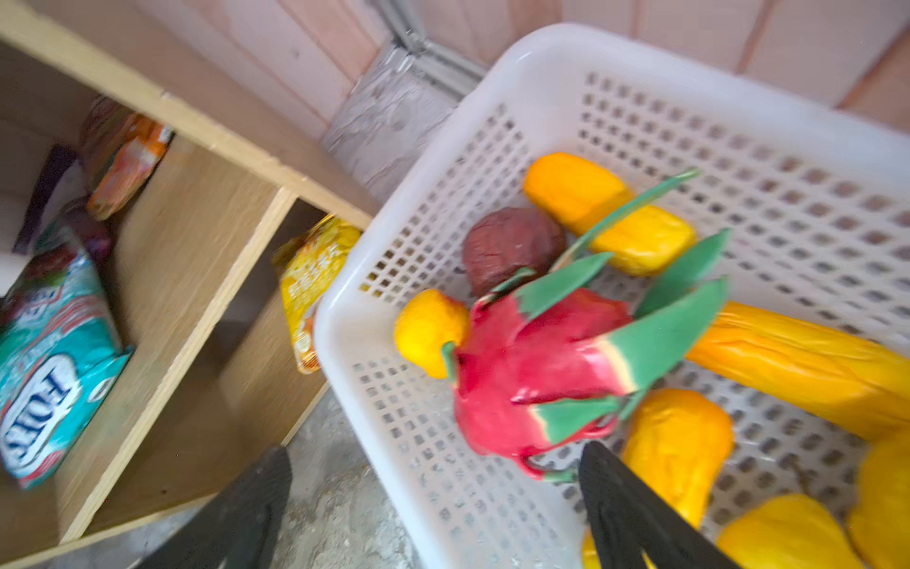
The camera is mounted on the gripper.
If the gripper visits the long yellow fruit at (769, 354) and then comes home, is the outward part of the trip rightward as seen from the wrist camera?
(A) yes (B) no
-> (A) yes
If the camera had to face the basket at (807, 174) squarely, which way would it rotate, left or right?
(A) left (B) right
-> (B) right
On a round trip from its current spot to the long yellow fruit at (769, 354) and back, does the gripper's outbound leg head left in the camera view?
(A) no (B) yes
-> (A) no
Because of the basket at (807, 174), which side of the frame is the risky lane, left or right?
(A) right (B) left
-> (A) right
